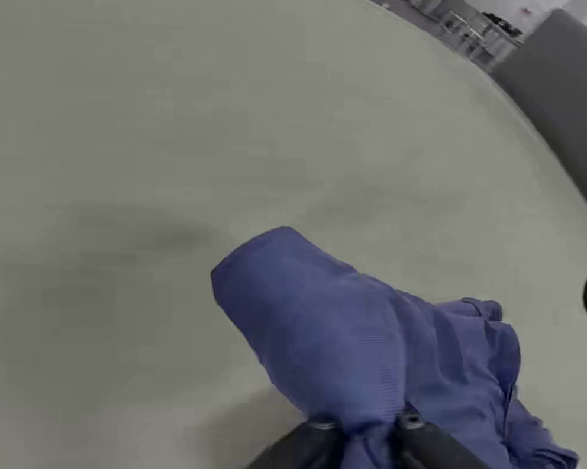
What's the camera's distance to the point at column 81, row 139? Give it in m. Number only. 0.25
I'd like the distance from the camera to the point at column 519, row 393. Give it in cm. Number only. 27
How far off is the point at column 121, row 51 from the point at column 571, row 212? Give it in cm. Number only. 105
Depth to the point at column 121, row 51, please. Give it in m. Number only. 0.33
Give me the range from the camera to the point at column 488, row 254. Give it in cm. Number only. 39
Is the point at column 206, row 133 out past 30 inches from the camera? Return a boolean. False
